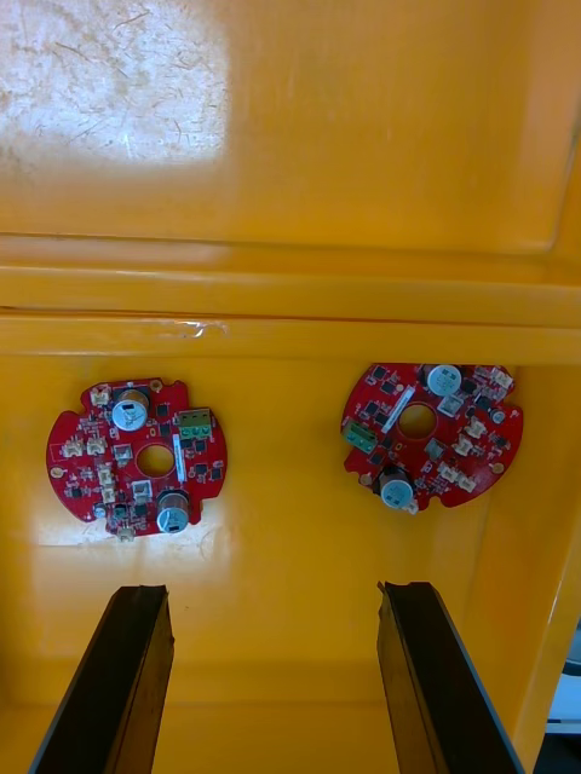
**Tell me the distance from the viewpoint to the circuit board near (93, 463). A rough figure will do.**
Its depth is about 25 centimeters.

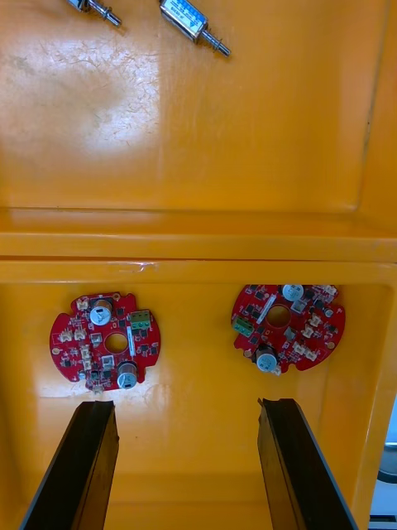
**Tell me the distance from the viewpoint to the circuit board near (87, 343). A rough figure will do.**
Its depth is about 28 centimeters.

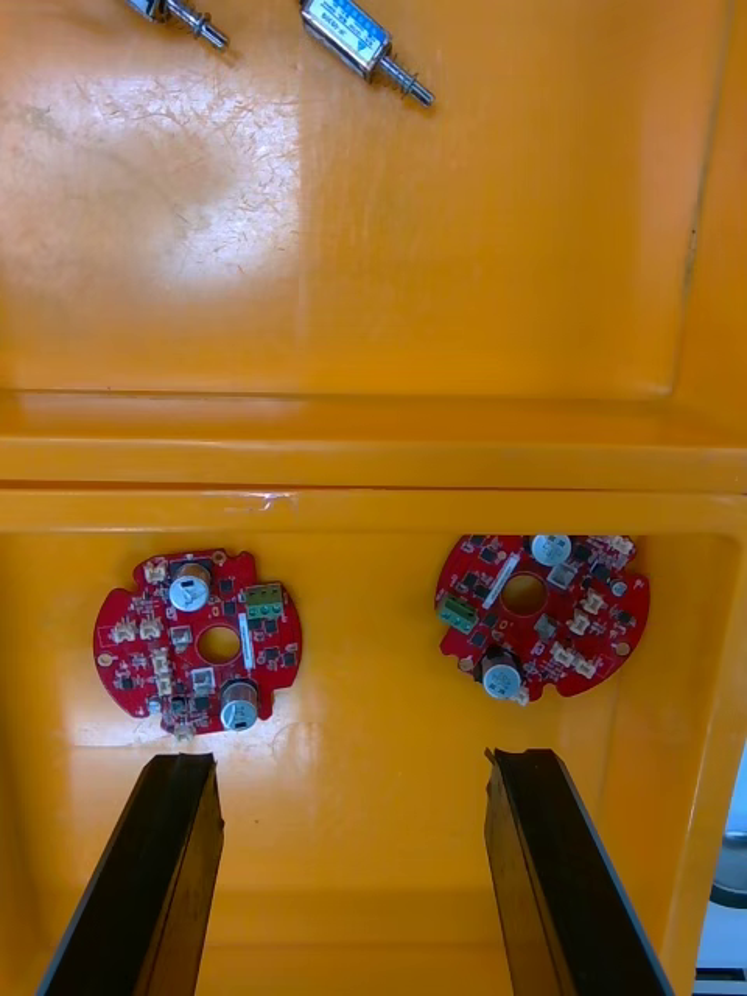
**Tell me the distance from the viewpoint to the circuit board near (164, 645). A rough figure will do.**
Its depth is about 27 centimeters.

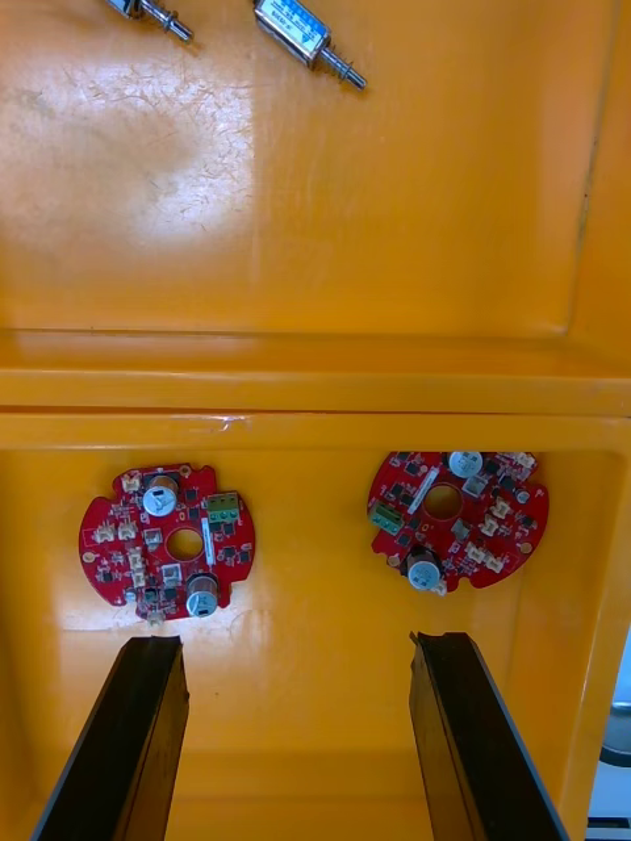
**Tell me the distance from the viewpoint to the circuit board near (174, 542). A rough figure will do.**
Its depth is about 28 centimeters.

